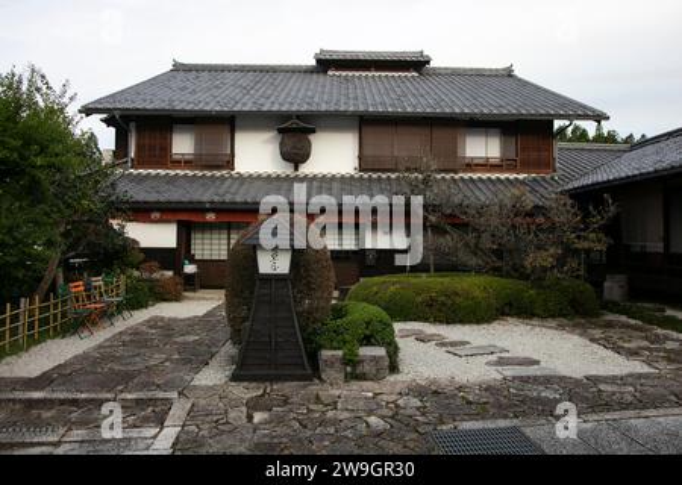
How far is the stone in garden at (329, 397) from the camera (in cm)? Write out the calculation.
Opposite edges: (315, 397), (340, 397)
Physical size ≈ 27.7 cm
Size in the image = 340 - 315 = 25 px
Focal length ≈ 480 px
Distance from the camera = focal length * physical size / size in the image = 480 * 27.7 / 25 = 531.8 cm
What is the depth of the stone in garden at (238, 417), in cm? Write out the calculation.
Opposite edges: (226, 416), (246, 416)
Physical size ≈ 20.3 cm
Size in the image = 246 - 226 = 20 px
Distance from the camera = focal length * physical size / size in the image = 480 * 20.3 / 20 = 487.2 cm
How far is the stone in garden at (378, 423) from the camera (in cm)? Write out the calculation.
Opposite edges: (364, 417), (390, 427)
Physical size ≈ 26.8 cm
Size in the image = sqrt((390 - 364)^2 + (427 - 417)^2) = 28 px
Distance from the camera = focal length * physical size / size in the image = 480 * 26.8 / 28 = 459.4 cm
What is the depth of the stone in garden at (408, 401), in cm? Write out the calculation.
Opposite edges: (396, 402), (421, 402)
Physical size ≈ 27.3 cm
Size in the image = 421 - 396 = 25 px
Distance from the camera = focal length * physical size / size in the image = 480 * 27.3 / 25 = 524.2 cm
